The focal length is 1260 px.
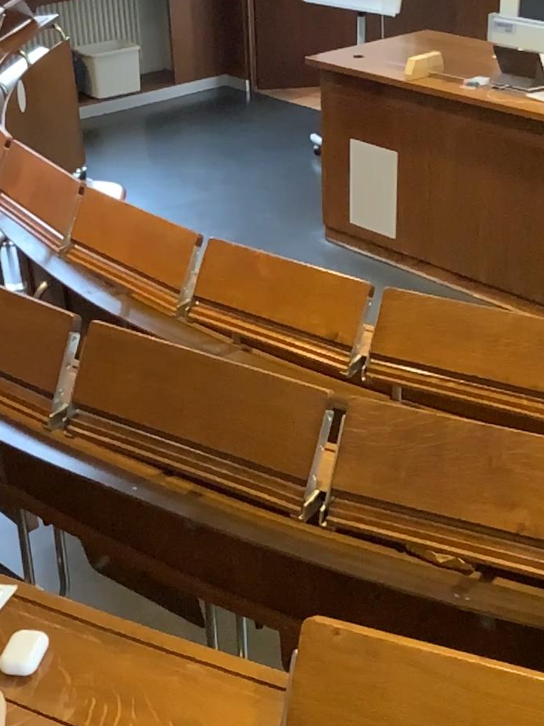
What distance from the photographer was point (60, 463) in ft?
8.34

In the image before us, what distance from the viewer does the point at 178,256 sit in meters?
3.37

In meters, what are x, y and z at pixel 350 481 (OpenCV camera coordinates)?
(0.13, 0.19, 2.05)

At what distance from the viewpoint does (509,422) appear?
2.81 meters

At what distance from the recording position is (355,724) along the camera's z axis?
3.90ft

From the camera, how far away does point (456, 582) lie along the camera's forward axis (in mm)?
2082

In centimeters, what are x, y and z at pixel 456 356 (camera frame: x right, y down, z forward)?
(42, -1, 285)

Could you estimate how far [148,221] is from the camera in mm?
3455

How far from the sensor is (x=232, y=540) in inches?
94.6

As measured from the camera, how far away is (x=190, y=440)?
7.36 ft

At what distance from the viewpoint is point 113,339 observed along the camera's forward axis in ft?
7.93

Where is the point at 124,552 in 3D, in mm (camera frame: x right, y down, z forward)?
(-327, 422, 2807)
